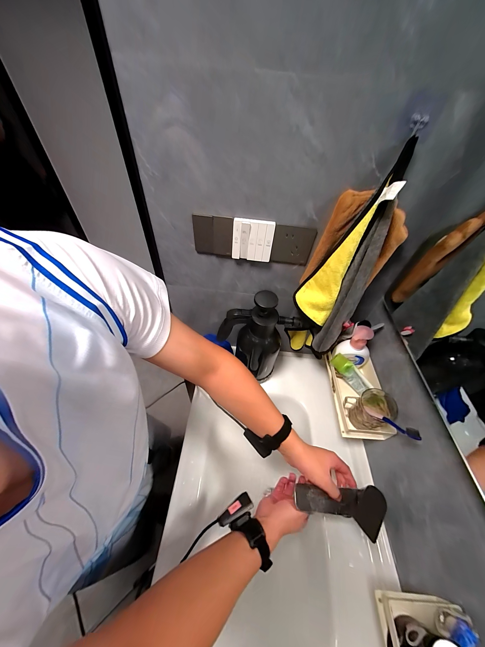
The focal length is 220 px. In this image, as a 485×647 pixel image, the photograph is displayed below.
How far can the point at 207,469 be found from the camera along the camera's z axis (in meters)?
0.585

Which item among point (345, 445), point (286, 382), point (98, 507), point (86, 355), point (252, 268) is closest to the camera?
point (86, 355)

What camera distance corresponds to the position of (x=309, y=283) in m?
0.504

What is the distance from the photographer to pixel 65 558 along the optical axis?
0.241m

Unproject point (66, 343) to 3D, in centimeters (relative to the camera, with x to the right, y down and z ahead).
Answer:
(-16.7, 1.9, 20.8)

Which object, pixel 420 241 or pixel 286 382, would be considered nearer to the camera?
pixel 420 241

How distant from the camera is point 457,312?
49.2 cm

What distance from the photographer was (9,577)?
0.166 m

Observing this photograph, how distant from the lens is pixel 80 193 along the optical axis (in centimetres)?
44.3

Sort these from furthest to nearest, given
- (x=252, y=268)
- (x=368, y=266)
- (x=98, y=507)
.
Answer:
1. (x=252, y=268)
2. (x=368, y=266)
3. (x=98, y=507)

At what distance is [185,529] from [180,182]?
2.396ft

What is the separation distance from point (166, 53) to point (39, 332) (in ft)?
1.280

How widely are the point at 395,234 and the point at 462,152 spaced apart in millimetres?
132

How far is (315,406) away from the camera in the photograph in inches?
26.02

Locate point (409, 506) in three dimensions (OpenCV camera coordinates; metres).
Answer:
(0.327, 0.357, 0.429)

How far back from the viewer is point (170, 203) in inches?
17.30

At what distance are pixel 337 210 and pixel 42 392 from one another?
0.483 m

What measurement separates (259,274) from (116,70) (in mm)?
405

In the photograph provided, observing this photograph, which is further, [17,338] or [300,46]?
[300,46]

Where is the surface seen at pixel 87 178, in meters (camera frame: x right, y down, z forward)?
(-0.298, -0.279, 0.423)

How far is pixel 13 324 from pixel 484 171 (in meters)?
0.644

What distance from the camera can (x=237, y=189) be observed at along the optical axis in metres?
0.406
